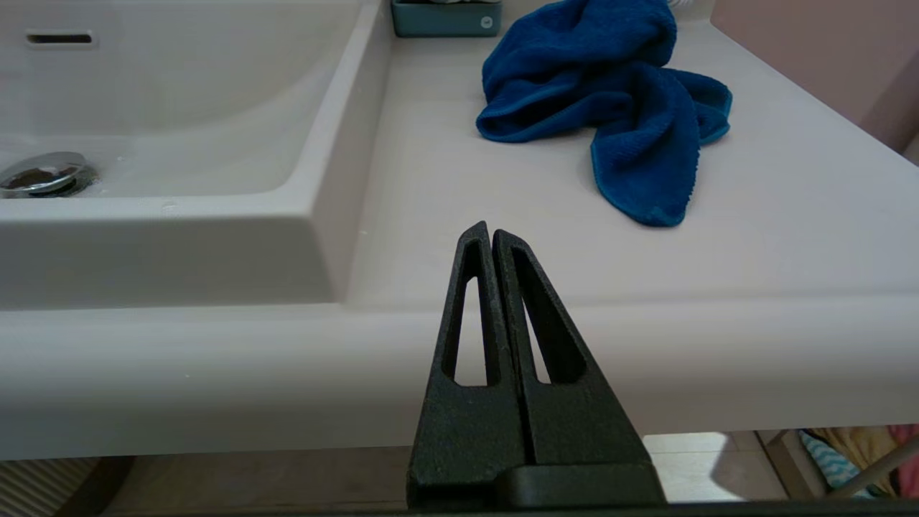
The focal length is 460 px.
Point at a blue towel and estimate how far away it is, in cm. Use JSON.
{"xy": [609, 93], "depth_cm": 33.4}
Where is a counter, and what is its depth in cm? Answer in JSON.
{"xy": [502, 180], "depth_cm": 31.1}
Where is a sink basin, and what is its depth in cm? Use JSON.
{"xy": [187, 100], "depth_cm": 45.4}
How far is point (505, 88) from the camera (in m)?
0.337
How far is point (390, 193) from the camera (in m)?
0.300
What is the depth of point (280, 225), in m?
0.195
